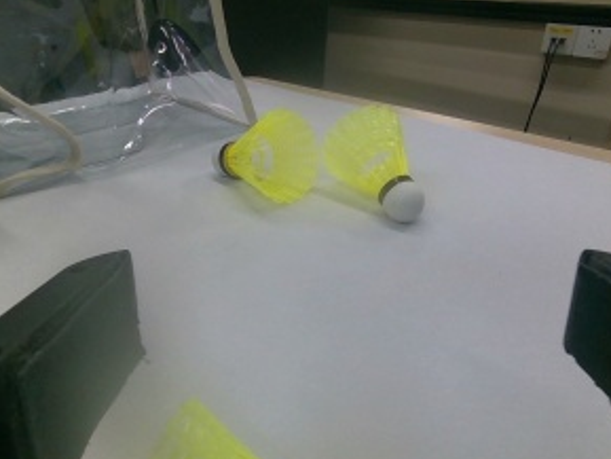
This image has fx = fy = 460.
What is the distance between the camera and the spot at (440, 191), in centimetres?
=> About 33.9 cm from the camera.
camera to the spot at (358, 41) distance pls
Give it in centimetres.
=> Depth: 175.6 cm.
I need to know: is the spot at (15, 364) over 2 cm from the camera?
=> yep
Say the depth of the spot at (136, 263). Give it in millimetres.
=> Maybe 261 mm.
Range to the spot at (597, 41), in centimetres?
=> Depth: 125.2 cm.
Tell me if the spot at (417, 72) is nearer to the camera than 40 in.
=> nope
